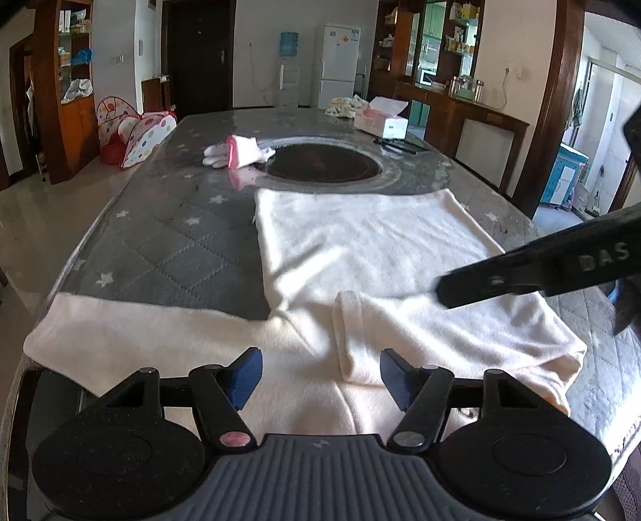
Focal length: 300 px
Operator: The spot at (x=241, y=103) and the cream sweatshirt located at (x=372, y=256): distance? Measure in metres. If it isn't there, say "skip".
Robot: 4.42m
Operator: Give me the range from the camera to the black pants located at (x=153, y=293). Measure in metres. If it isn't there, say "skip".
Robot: skip
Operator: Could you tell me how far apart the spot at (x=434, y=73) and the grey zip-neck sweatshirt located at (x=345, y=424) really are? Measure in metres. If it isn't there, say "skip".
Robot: skip
